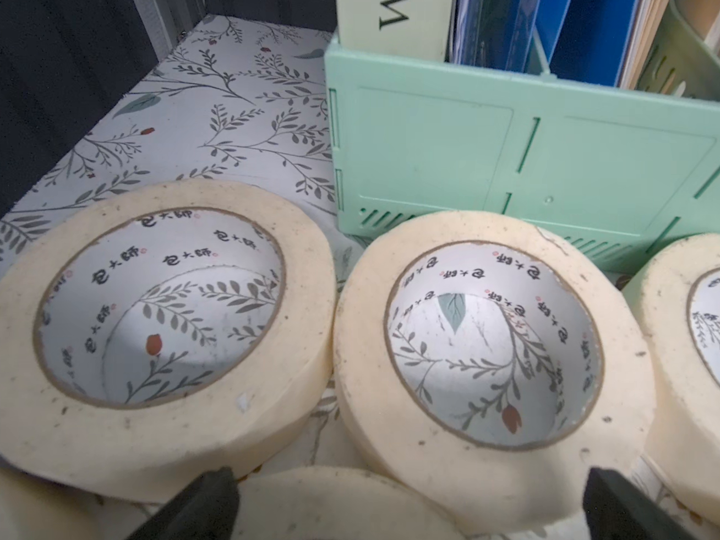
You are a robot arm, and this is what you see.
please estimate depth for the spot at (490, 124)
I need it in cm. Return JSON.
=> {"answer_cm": 14.3}
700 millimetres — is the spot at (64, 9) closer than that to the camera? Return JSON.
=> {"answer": true}
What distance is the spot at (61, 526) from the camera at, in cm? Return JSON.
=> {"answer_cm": 11.3}
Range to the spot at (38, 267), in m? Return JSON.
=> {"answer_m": 0.151}
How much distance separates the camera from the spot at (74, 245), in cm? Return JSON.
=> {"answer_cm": 15.7}
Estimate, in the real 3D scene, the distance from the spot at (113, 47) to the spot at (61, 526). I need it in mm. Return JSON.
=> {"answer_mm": 350}
